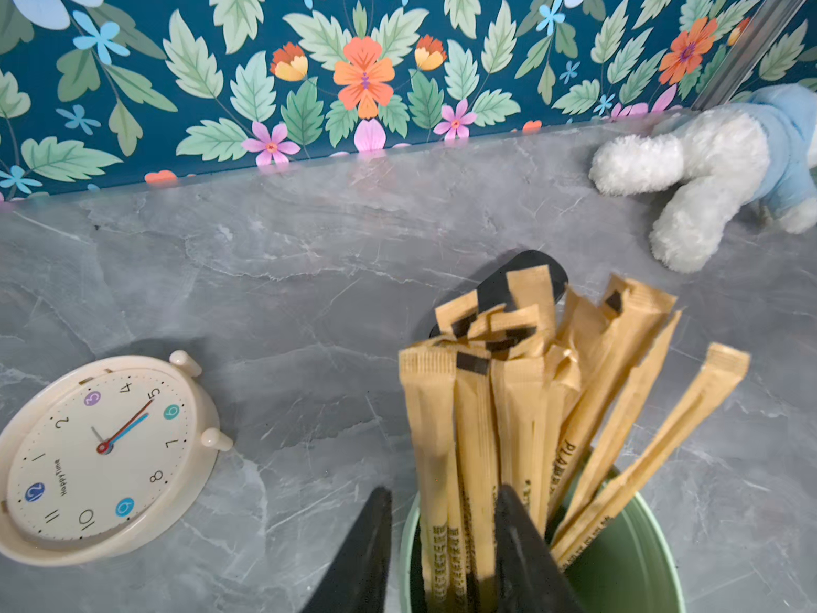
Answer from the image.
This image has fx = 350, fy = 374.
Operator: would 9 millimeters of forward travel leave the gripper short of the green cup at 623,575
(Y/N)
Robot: Y.
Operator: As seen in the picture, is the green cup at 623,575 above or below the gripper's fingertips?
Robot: Below.
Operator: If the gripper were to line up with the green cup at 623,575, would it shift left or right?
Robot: Right.
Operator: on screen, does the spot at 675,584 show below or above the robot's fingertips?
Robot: Below.
